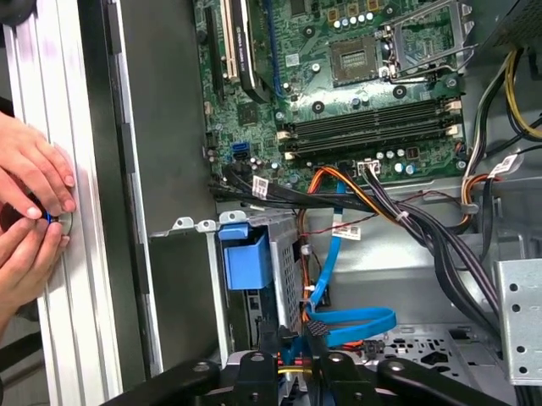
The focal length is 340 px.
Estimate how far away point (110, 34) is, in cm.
21.0
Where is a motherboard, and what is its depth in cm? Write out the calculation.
Location: (349, 85)
Edges: (204, 95), (461, 95)
Apparent size = 461 − 204 = 257 px
Real size ≈ 24.7 cm
Depth = focal length × real size / apparent size = 340 × 24.7 / 257 = 32.7 cm
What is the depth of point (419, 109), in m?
0.30
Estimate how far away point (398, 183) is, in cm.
31.1
